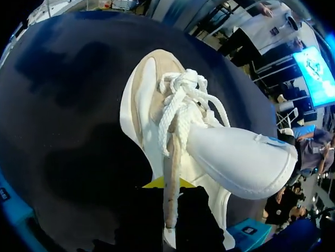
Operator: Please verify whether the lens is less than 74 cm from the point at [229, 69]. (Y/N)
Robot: Y
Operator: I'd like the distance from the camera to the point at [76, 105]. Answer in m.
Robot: 0.178 m
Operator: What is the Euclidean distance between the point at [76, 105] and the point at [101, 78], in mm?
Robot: 76 mm
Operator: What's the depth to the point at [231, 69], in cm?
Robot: 37.1 cm
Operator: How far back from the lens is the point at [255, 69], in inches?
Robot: 74.8 in
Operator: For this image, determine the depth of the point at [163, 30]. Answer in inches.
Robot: 11.2 in
